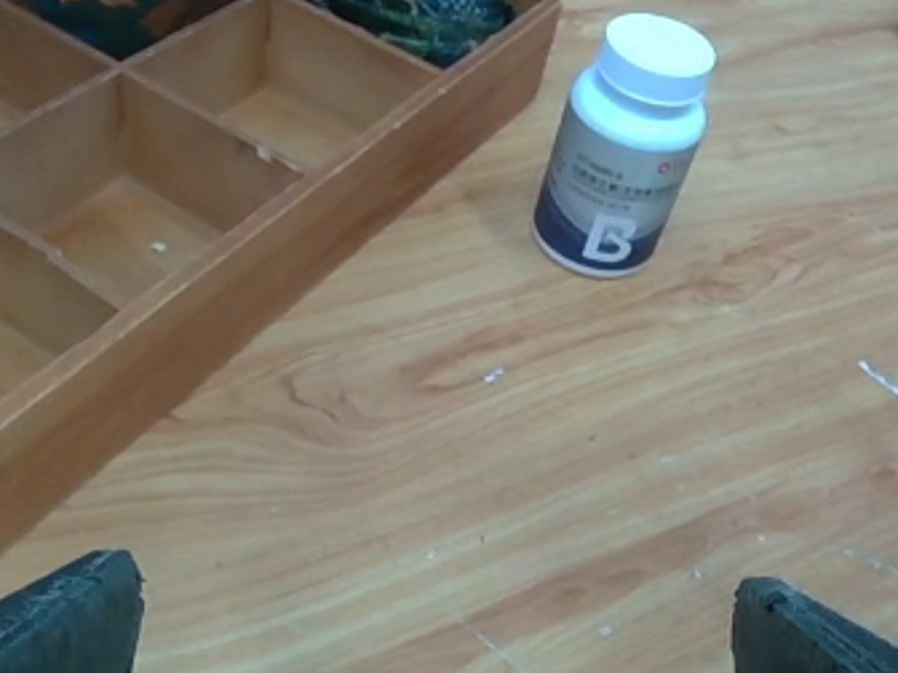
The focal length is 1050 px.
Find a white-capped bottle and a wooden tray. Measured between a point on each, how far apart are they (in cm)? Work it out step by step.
White-capped bottle: pixel (632, 124), depth ~ 35.9 cm
Wooden tray: pixel (97, 222), depth ~ 37.5 cm
Difference in the image plane ~ 19.2 cm
Depth difference = 37.5 - 35.9 = 1.6 cm
Distance = sqrt(difference in the image plane**2 + depth difference**2) = sqrt(19.2**2 + 1.6**2) = 19.3 cm
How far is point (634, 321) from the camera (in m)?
0.398
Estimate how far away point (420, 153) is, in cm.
39.9
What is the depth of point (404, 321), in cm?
37.7
